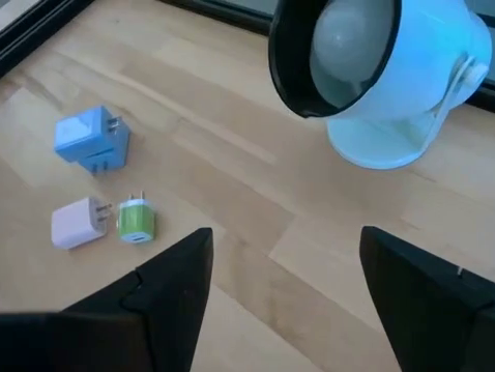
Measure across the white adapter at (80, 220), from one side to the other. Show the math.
Physical span ≈ 4.3 cm
Opposite edges: (73, 203), (88, 241)
Span in the image = √((88 − 73)² + (241 − 203)²) = 41 px
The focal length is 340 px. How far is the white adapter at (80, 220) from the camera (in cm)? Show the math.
Distance from the camera = focal length × physical span / span in the image = 340 × 4.3 / 41 = 35.7 cm
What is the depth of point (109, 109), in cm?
44.2
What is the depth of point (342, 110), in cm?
20.9
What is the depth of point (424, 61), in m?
0.20
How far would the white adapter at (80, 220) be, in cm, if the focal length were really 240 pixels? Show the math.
Distance from the camera = focal length × physical span / span in the image = 240 × 4.3 / 41 = 25.2 cm
